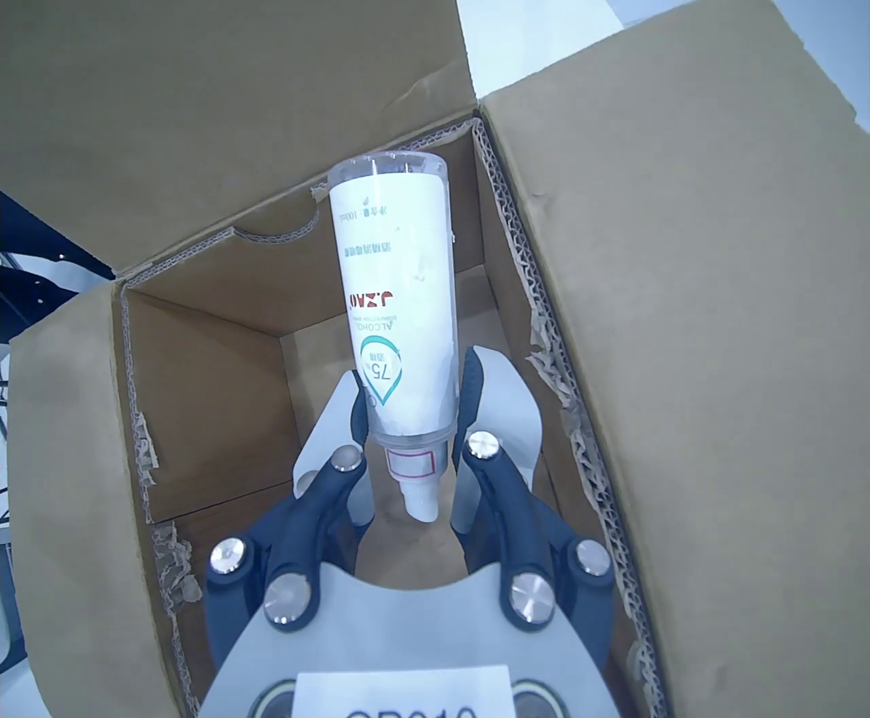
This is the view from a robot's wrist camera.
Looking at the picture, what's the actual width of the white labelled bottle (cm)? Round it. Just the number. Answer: 3
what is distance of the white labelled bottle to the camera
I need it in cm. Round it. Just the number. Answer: 9
